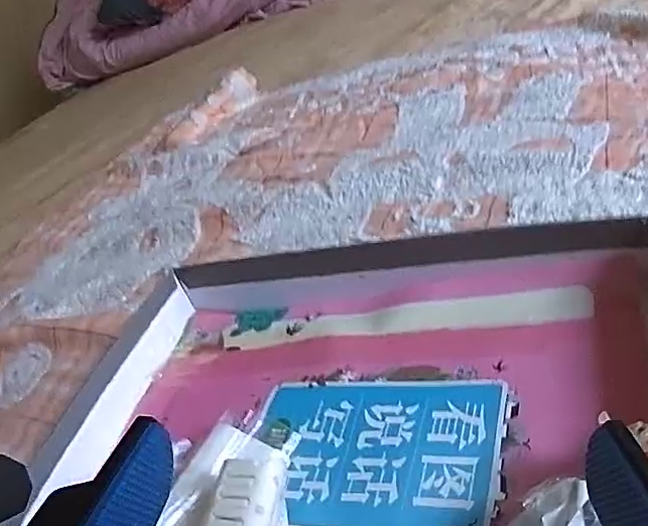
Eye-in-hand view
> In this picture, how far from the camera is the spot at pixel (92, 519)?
0.088 m
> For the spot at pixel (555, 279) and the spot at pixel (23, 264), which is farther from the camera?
the spot at pixel (23, 264)
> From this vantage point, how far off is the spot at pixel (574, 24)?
0.642 m
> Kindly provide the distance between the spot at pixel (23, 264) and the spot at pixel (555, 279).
0.570 m
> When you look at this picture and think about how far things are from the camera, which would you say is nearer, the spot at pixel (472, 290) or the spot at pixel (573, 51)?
the spot at pixel (472, 290)
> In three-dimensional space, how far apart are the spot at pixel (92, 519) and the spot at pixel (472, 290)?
0.272 m
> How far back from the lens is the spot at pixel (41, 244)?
0.664 m
